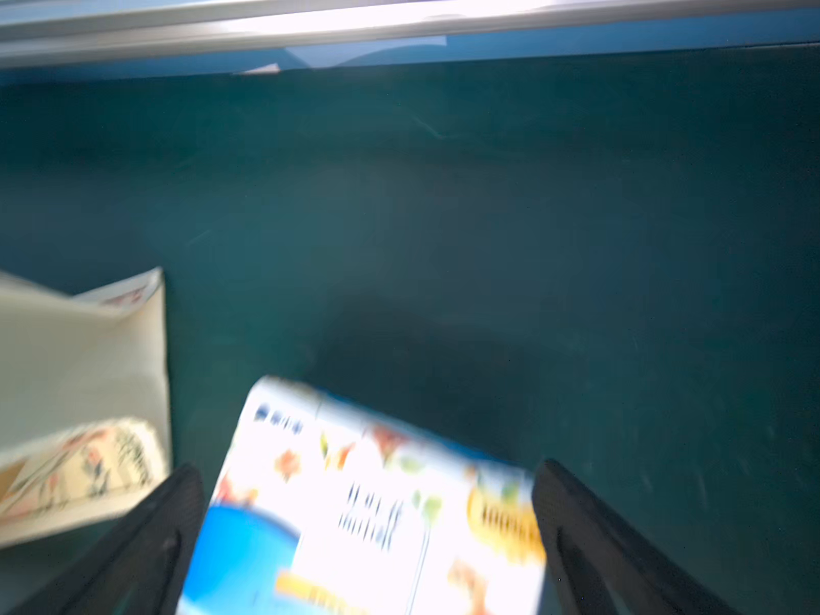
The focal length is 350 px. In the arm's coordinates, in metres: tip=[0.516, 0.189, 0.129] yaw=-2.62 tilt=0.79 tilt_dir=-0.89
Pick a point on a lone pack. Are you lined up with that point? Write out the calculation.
Lone pack: pixel (363, 506)
Spot straight below the gripper: (380, 464)
Error right in the picture ≈ -0.007 m
Error up in the picture ≈ -0.014 m
Picture right, in the arm's axes = (cos(yaw), sin(yaw)) = (cos(-2.62), sin(-2.62)) = (-0.867, -0.498)
Picture up, in the arm's axes = (-sin(yaw), cos(yaw)) = (0.498, -0.867)
Move = error right × picture right + error up × picture up = -0.007 × (-0.867, -0.498) + (-0.014) × (0.498, -0.867) = (-0.001, 0.016) m
New position = tip + move = (0.516, 0.189) + (-0.001, 0.016) = (0.515, 0.205) m
Distance to move = √((-0.001)² + 0.016²) = 0.016 m
Lined up (within 0.02 m)? 0.016 < 0.02, so yes
